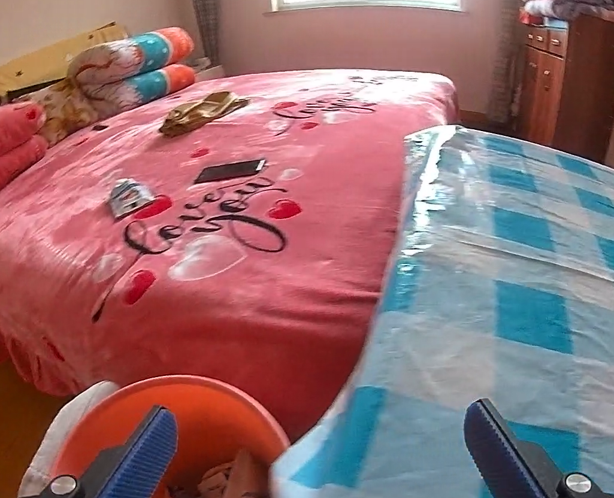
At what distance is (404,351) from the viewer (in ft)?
0.63

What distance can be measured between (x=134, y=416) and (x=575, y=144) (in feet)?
6.22

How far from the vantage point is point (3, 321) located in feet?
1.99

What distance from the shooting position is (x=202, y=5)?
247.1 cm

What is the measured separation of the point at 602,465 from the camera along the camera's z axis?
0.388 feet

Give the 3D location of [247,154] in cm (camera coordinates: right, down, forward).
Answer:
(-13.1, -20.9, 78.2)

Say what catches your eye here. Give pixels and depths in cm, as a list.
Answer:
- pink bed [205, 225]: 54.0 cm
- table [594, 297]: 21.5 cm
- phone [229, 170]: 72.2 cm
- orange bin [182, 410]: 29.6 cm

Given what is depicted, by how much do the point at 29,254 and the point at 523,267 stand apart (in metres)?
0.80

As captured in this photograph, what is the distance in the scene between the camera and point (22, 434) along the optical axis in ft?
2.43

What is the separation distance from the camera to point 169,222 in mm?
572

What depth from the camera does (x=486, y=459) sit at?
8.2 cm

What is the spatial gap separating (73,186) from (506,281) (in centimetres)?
105.2

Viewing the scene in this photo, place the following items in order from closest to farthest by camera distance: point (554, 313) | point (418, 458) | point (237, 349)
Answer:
1. point (418, 458)
2. point (554, 313)
3. point (237, 349)

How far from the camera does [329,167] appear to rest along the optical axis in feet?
2.15

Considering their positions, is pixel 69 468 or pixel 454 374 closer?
pixel 454 374

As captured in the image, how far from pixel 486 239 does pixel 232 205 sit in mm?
411

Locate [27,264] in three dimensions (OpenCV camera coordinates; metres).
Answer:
(-0.546, 0.006, 0.567)

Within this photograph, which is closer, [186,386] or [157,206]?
[186,386]
